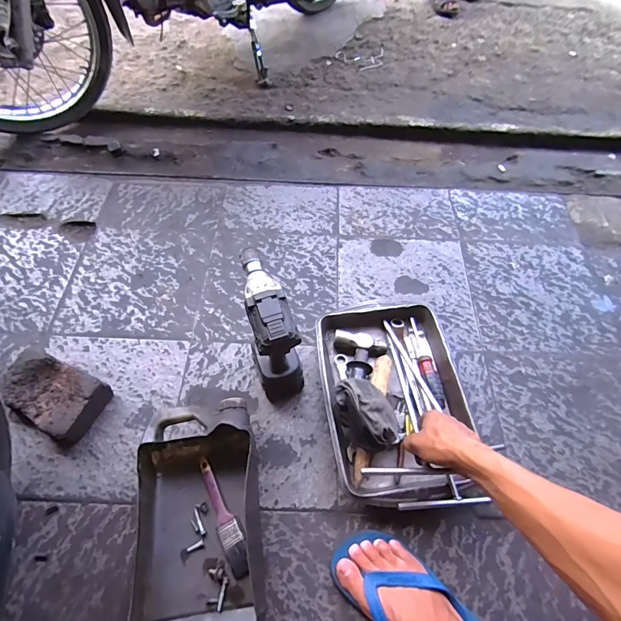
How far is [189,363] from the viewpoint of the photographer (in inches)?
28.65

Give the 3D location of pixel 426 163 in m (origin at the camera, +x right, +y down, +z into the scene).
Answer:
(0.355, -0.449, 1.134)

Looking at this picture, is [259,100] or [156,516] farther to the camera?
[259,100]

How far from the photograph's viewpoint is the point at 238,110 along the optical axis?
1.205m

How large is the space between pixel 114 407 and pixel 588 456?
0.845 metres

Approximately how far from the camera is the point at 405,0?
5.659 feet

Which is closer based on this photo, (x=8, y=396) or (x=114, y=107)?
(x=8, y=396)

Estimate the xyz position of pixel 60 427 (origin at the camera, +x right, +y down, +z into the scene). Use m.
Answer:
(-0.410, 0.191, 0.608)

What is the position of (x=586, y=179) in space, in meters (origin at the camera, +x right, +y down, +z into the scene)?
(0.796, -0.378, 1.072)

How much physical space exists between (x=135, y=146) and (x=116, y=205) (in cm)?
28.4

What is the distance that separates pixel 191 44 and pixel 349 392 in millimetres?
1504

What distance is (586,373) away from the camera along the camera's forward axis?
720 mm

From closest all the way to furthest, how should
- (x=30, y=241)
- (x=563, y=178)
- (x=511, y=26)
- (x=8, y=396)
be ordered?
(x=8, y=396) → (x=30, y=241) → (x=563, y=178) → (x=511, y=26)

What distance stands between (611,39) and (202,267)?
2.071 m

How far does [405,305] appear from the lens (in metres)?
0.751

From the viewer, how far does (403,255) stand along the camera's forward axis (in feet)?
2.866

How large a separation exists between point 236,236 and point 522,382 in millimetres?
690

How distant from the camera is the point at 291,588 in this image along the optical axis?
1.810 feet

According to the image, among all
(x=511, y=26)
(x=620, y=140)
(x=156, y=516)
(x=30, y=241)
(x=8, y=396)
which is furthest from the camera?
(x=511, y=26)

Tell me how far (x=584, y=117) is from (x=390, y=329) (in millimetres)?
1169

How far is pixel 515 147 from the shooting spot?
1.168 metres

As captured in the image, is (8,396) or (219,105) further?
(219,105)

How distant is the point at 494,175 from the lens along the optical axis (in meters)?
1.064
